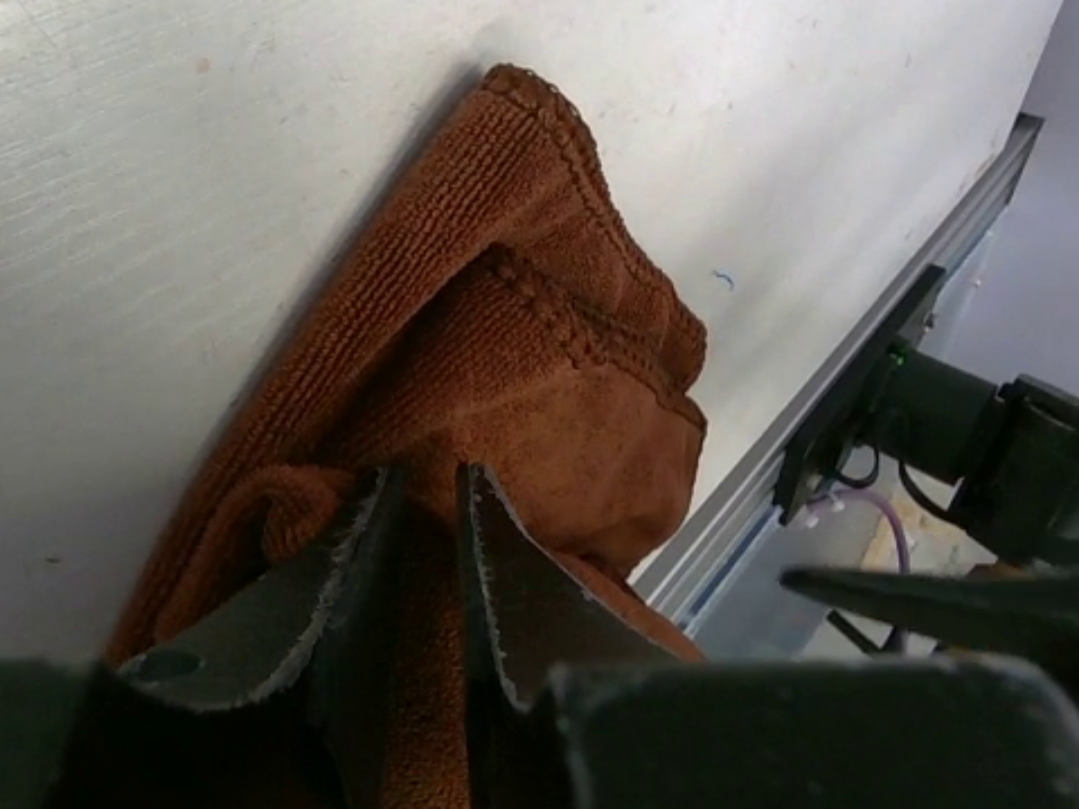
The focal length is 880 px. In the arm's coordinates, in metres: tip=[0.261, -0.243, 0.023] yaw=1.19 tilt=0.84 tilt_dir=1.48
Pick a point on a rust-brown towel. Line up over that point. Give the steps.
Rust-brown towel: pixel (496, 325)
Going straight down, the gripper lands at: (426, 470)
Error right in the picture ~ 0.019 m
Error up in the picture ~ 0.019 m
Picture right, in the arm's axes = (cos(yaw), sin(yaw)) = (cos(1.19), sin(1.19)) = (0.372, 0.928)
Picture up, in the arm's axes = (-sin(yaw), cos(yaw)) = (-0.928, 0.372)
Move = error right * picture right + error up * picture up = 0.019 * (0.372, 0.928) + 0.019 * (-0.928, 0.372) = (-0.011, 0.025) m
Target = tip + move = (0.261, -0.243) + (-0.011, 0.025) = (0.250, -0.218) m
Length of the move = sqrt((-0.011)**2 + 0.025**2) = 0.027 m
Lined up to begin with (within 0.02 m)? 0.027 >= 0.02, so no
